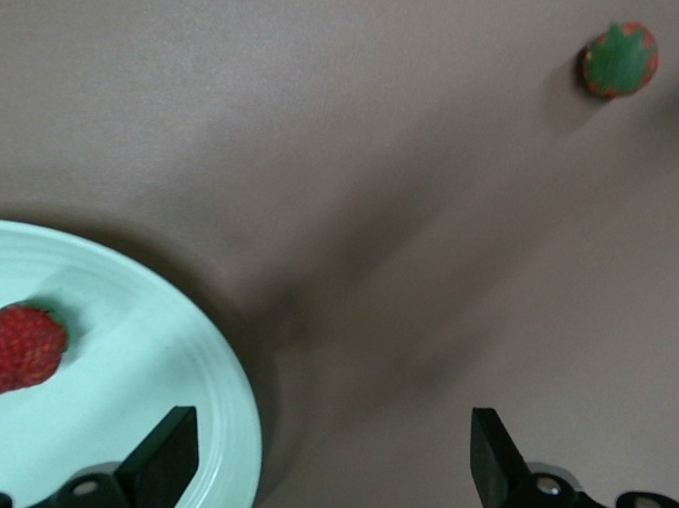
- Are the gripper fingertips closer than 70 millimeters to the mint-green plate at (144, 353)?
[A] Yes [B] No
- B
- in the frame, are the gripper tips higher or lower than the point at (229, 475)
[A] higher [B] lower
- A
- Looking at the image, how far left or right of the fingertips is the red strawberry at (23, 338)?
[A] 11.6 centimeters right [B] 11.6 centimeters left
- B
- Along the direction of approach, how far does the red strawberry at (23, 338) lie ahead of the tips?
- 0.8 centimeters
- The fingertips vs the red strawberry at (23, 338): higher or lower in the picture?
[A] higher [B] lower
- B
